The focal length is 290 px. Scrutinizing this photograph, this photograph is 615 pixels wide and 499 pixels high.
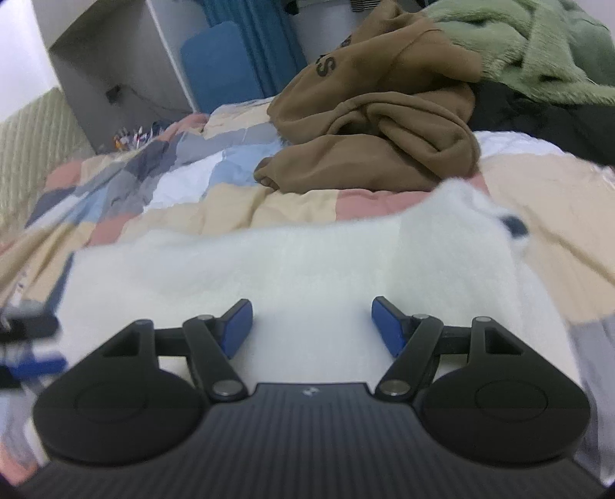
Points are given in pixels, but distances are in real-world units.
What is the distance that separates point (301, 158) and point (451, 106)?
0.231m

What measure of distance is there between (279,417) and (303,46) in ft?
8.840

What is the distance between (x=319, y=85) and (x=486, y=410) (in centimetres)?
47.6

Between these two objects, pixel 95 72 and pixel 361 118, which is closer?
pixel 361 118

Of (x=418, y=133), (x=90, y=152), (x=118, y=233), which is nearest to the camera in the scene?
(x=418, y=133)

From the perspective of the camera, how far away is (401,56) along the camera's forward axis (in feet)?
1.104

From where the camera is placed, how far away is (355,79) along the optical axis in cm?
38.0

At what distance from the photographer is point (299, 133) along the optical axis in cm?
43.4

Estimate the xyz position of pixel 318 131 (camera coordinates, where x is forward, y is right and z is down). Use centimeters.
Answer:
(40.7, 0.9, -16.3)

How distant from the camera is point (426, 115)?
0.976 ft

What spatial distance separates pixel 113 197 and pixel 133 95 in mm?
1306

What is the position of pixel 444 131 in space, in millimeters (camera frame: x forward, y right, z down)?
(281, 149, -122)

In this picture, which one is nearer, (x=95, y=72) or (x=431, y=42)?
(x=431, y=42)

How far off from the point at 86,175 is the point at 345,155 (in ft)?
2.859

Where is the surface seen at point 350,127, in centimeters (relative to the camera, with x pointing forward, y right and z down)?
(38.6, 5.6, -16.1)

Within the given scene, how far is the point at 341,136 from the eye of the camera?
0.373 metres

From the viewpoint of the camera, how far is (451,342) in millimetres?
80

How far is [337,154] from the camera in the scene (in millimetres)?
362

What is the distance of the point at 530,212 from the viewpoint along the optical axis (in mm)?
226

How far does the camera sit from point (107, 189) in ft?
2.026

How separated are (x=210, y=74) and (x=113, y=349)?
175.0 cm

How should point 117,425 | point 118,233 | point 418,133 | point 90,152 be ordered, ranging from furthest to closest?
point 90,152
point 118,233
point 418,133
point 117,425

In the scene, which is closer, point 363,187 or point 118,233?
point 363,187
